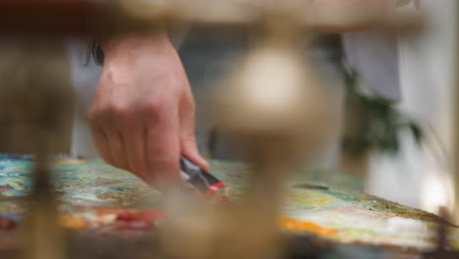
Looking through the camera, the paint tube at (201,180) is about 58.7 cm away.
